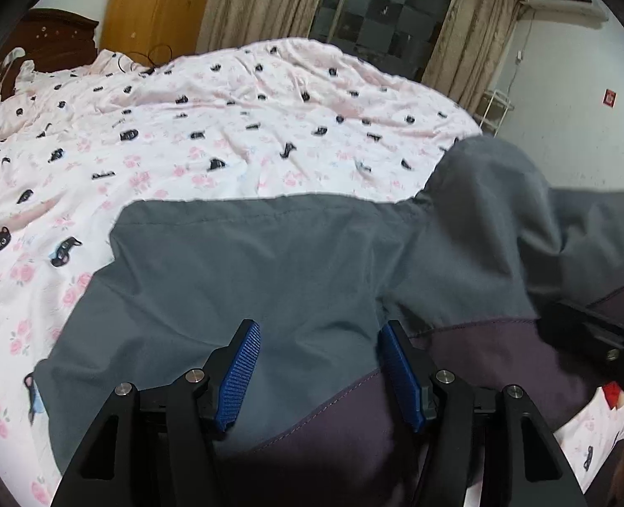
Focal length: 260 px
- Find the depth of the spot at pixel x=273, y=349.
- 4.3 in
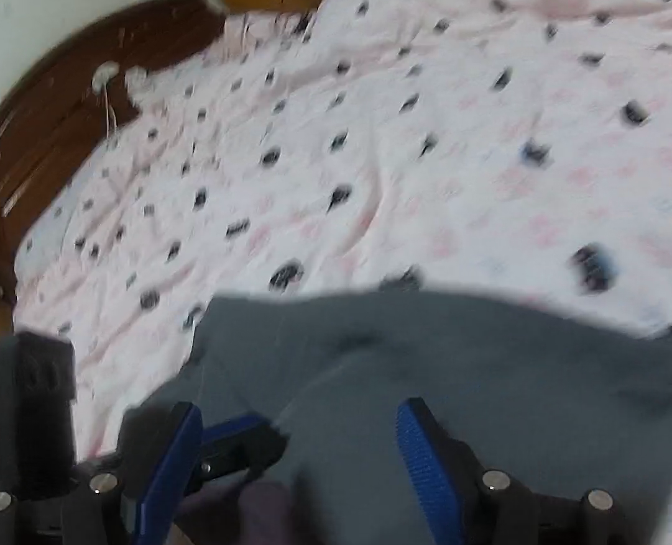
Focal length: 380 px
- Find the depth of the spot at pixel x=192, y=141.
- 32.7 in
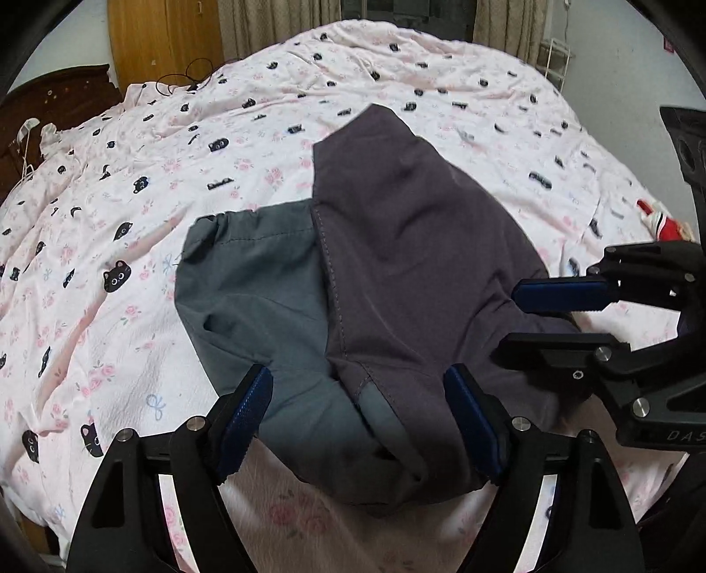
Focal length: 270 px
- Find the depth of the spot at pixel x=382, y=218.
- 4.3 in
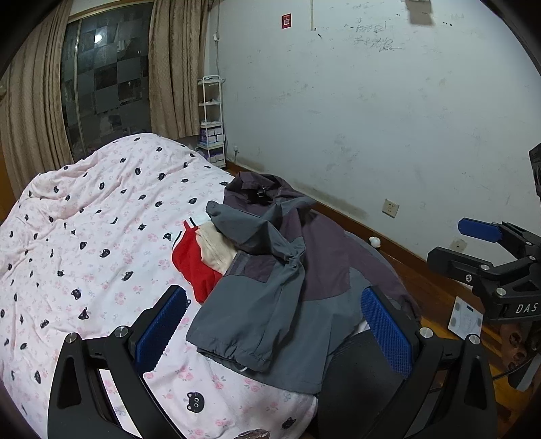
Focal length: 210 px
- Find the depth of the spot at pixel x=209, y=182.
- 26.7 in
